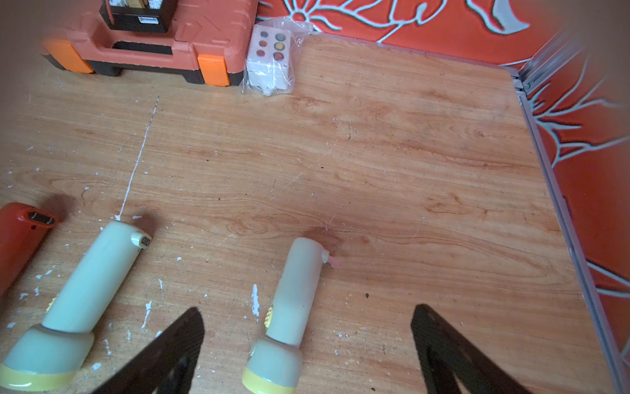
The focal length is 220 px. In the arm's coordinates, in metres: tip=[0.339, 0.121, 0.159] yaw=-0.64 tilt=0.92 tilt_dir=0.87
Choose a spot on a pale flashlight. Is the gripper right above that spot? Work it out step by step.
Pale flashlight: pixel (296, 290)
Where the gripper would land: (298, 313)
Error right in the image ≈ -0.002 m
Error up in the image ≈ 0.018 m
Image right, in the arm's axes = (cos(yaw), sin(yaw)) = (cos(-0.64), sin(-0.64)) = (0.802, -0.597)
Image up, in the arm's axes = (-sin(yaw), cos(yaw)) = (0.597, 0.802)
Move = error right * image right + error up * image up = -0.002 * (0.802, -0.597) + 0.018 * (0.597, 0.802) = (0.009, 0.016) m
New position = tip + move = (0.339, 0.121) + (0.009, 0.016) = (0.348, 0.137) m
Length of the move = sqrt(0.009^2 + 0.016^2) = 0.018 m
Lined up (within 0.02 m)? 0.018 < 0.02, so yes
